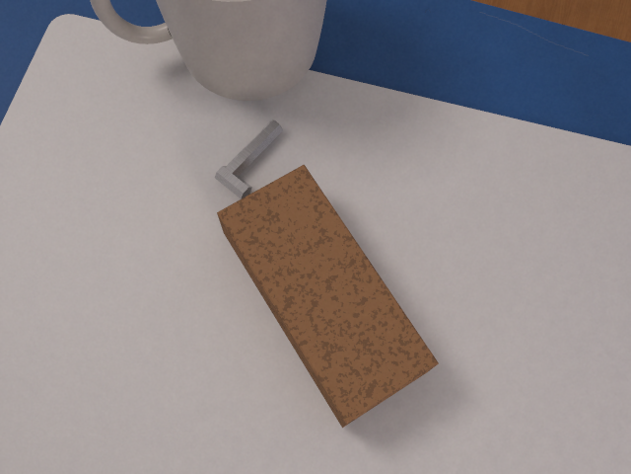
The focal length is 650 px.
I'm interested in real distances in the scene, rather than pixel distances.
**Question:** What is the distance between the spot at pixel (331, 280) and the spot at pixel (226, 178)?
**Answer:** 9 cm

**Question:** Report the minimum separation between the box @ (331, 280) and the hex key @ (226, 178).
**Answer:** 1 cm

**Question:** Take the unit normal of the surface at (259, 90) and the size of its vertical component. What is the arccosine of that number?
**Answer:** 83°

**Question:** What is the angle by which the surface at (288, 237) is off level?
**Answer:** 0°

